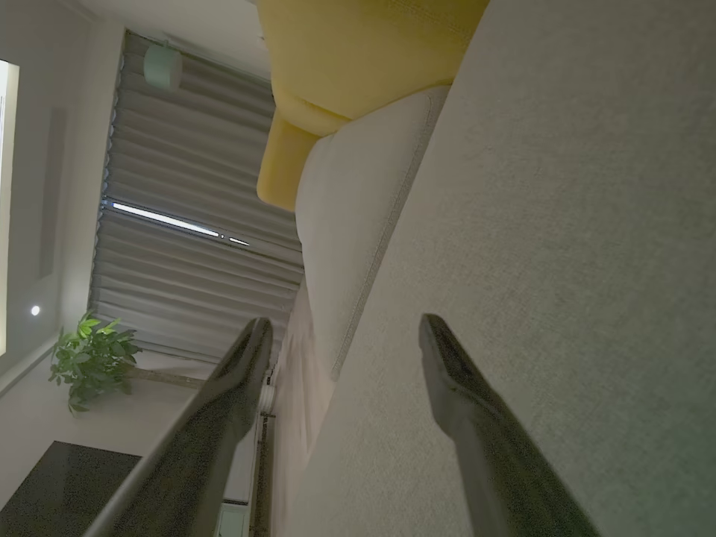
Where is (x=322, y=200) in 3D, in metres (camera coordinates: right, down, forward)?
(-0.112, -0.211, 1.165)

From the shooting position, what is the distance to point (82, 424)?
2676mm

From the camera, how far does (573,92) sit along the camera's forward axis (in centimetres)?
21.2

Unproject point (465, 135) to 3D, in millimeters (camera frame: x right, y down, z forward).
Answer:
(90, -112, 326)

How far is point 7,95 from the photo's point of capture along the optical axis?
2235 millimetres

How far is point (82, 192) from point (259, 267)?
1.711 m

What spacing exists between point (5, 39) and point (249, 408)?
332.5 centimetres

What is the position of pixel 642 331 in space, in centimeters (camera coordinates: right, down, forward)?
(10.4, 2.3, 13.6)

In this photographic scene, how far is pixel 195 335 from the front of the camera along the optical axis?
3852mm

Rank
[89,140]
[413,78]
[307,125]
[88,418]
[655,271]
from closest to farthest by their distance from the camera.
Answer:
1. [655,271]
2. [413,78]
3. [307,125]
4. [88,418]
5. [89,140]

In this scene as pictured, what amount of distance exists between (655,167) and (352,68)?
2.399 ft

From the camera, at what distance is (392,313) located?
0.342 metres

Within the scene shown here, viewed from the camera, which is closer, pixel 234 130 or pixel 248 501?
pixel 248 501

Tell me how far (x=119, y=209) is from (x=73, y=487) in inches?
93.02

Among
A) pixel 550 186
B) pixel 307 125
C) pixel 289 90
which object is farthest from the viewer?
pixel 307 125

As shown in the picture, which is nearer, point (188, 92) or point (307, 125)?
point (307, 125)

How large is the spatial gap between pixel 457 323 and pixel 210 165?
3.624 metres

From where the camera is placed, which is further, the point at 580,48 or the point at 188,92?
the point at 188,92

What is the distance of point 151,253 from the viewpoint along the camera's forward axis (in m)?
3.547

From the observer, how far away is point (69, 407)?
9.006 ft

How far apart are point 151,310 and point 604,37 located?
421.2 centimetres

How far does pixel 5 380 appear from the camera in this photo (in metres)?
2.762

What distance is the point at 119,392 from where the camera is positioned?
3110 millimetres
